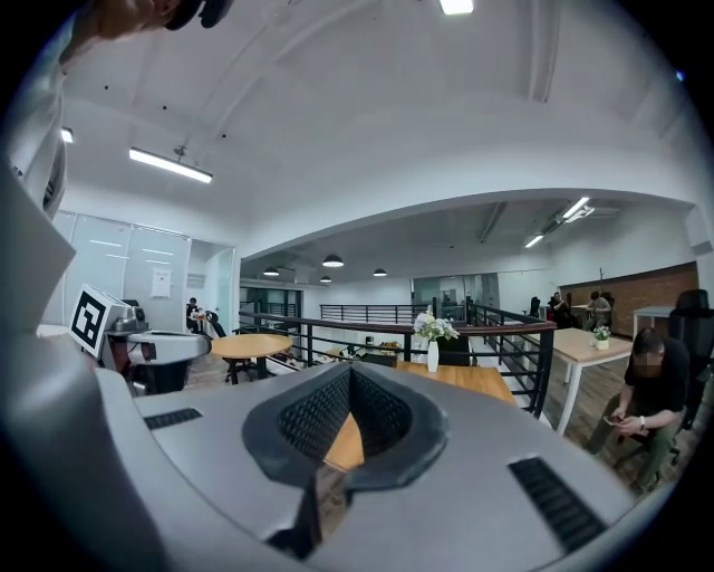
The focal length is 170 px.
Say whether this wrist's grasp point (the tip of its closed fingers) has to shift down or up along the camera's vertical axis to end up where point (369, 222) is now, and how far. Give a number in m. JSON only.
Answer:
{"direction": "up", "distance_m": 0.744}

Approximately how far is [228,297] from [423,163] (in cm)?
405.9

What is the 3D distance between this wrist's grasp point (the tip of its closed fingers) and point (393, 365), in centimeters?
112.4

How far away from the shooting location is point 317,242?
20.599ft

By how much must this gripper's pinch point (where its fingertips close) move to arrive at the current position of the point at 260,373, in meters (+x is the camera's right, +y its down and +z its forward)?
(-1.049, 0.987, 1.514)

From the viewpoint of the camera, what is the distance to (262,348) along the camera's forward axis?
1.584 meters

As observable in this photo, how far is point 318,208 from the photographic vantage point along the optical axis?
2207mm

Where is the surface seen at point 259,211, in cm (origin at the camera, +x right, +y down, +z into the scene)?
(-202.2, -148.7, 317.4)

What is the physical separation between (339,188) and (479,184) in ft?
5.293

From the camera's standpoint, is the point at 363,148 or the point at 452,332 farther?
the point at 363,148

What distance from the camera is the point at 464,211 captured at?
3933 millimetres

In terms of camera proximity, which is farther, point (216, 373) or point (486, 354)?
point (216, 373)

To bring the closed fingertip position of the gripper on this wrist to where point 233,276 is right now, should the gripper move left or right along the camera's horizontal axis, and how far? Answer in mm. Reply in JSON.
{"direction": "left", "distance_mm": 2524}

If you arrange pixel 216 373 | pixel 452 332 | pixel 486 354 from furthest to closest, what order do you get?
pixel 216 373 → pixel 486 354 → pixel 452 332

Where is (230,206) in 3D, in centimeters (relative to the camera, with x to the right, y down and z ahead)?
(-275.3, -167.5, 307.3)

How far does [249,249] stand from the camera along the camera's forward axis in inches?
125.52

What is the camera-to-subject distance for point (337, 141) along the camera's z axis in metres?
2.176

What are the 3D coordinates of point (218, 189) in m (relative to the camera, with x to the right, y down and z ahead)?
(-2.904, -1.965, 2.749)

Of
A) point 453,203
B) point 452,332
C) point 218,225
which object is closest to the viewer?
point 452,332

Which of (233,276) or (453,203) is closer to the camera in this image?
(453,203)

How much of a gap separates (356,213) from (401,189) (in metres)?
0.564

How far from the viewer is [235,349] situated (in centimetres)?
144.5

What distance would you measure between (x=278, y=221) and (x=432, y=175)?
2.458 metres

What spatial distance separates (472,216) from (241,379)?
21.258 ft

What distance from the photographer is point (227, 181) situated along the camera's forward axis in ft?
8.942

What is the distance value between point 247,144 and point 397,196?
2778 mm

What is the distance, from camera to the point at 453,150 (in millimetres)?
1343
